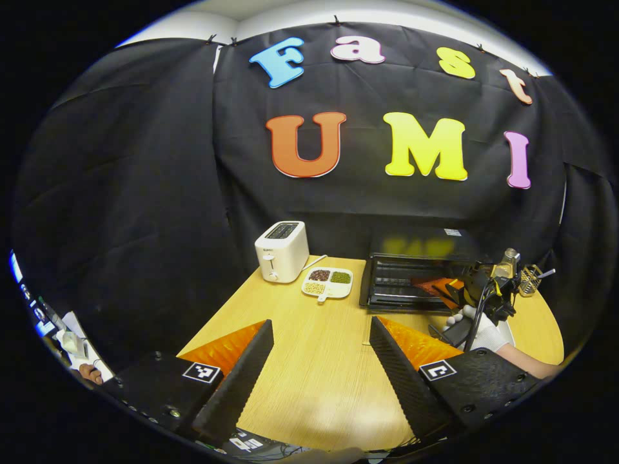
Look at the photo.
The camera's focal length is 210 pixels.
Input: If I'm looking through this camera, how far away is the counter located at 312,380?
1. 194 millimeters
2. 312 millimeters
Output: 2
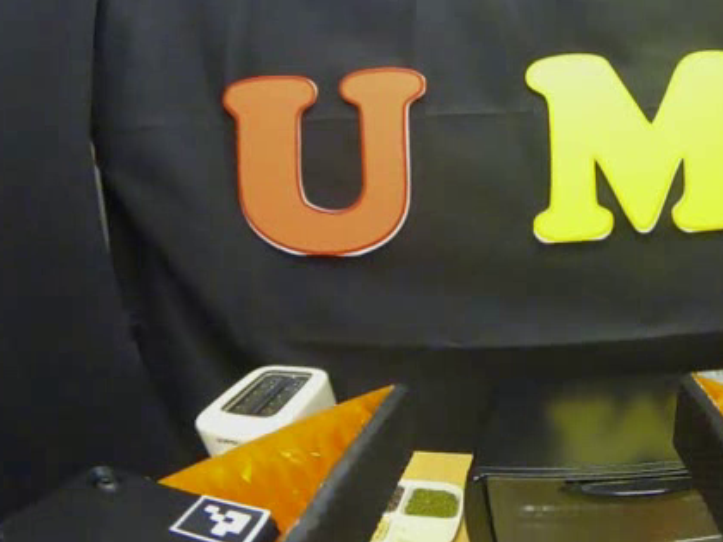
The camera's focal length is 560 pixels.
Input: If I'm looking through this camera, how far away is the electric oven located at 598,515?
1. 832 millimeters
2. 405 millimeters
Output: 2
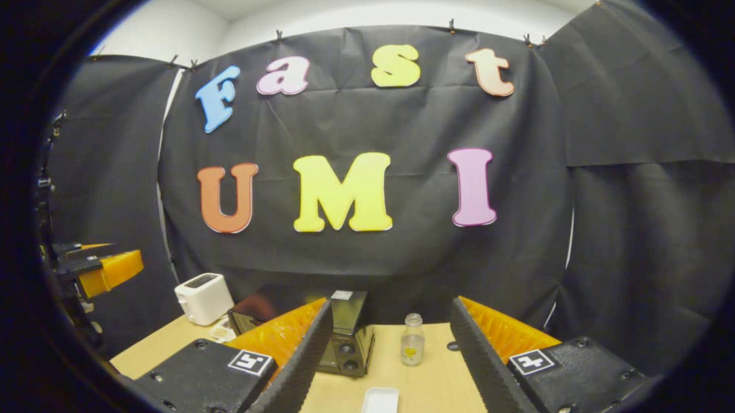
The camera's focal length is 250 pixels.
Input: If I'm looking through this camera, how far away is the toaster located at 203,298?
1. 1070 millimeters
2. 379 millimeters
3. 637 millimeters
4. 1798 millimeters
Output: 3
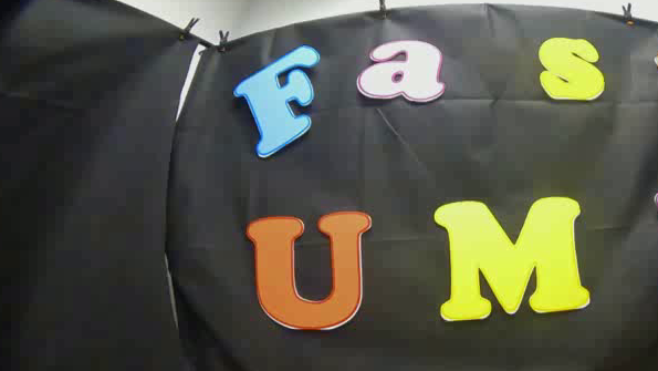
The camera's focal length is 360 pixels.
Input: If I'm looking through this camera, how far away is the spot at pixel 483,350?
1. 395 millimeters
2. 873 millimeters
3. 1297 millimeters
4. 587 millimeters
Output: 4
